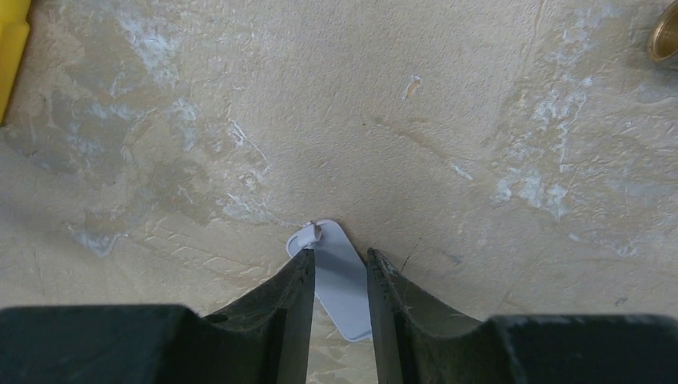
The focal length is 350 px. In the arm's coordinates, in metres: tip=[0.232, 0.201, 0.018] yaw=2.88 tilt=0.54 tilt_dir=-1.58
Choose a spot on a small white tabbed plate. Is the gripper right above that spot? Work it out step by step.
Small white tabbed plate: pixel (340, 267)
Going straight down, the gripper lands at: (343, 253)
Gap right in the image ≈ -0.002 m
Gap up in the image ≈ -0.008 m
Image right, in the arm's axes = (cos(yaw), sin(yaw)) = (cos(2.88), sin(2.88)) = (-0.966, 0.259)
Image up, in the arm's axes = (-sin(yaw), cos(yaw)) = (-0.259, -0.966)
Move = gap right × image right + gap up × image up = -0.002 × (-0.966, 0.259) + (-0.008) × (-0.259, -0.966) = (0.004, 0.007) m
Target = tip + move = (0.232, 0.201) + (0.004, 0.007) = (0.236, 0.208) m
Length of the move = √(0.004² + 0.007²) = 0.008 m
Lined up (within 0.02 m)? 0.008 < 0.02, so yes
